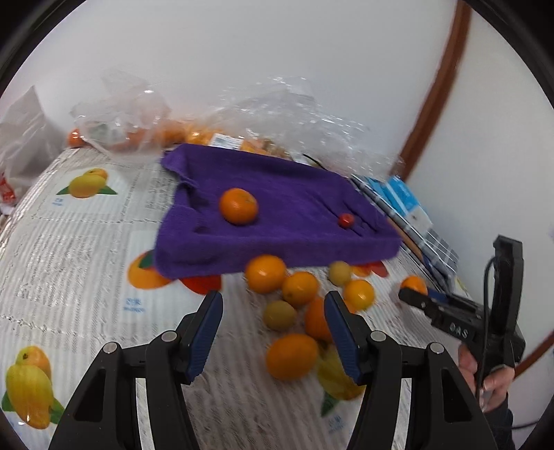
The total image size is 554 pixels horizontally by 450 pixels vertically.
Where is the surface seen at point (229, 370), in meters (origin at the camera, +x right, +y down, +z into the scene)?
(-0.030, 0.087, 0.121)

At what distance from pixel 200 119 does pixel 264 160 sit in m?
0.175

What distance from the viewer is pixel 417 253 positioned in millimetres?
342

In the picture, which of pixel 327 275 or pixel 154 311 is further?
pixel 327 275

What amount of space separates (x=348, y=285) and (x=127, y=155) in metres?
0.359

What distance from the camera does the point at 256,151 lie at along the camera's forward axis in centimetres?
38.5

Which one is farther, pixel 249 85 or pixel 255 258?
pixel 249 85

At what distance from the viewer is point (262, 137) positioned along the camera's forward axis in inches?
16.52

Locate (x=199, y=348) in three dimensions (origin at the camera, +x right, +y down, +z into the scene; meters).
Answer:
(-0.028, 0.040, 0.069)

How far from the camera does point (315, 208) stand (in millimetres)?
333

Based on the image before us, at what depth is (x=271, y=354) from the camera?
0.124 meters

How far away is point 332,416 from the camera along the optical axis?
11.0 centimetres

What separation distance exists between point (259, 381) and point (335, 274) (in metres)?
0.133

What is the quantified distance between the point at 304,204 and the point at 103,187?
0.291m

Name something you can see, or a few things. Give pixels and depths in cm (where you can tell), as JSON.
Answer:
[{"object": "tablecloth", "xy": [69, 242]}, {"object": "orange", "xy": [413, 284], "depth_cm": 21.5}]

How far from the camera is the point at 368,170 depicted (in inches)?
22.70

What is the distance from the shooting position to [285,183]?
0.367 m

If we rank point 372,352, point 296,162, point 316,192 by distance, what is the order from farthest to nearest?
point 296,162 > point 316,192 > point 372,352
